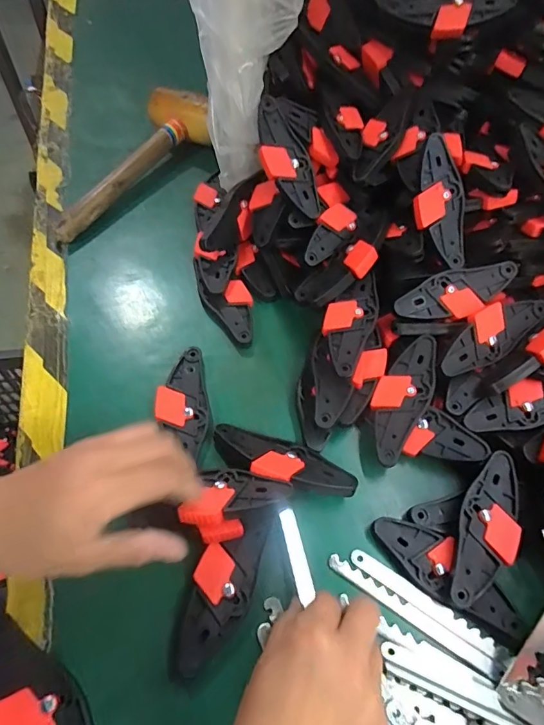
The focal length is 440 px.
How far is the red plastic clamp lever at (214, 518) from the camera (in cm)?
33.8
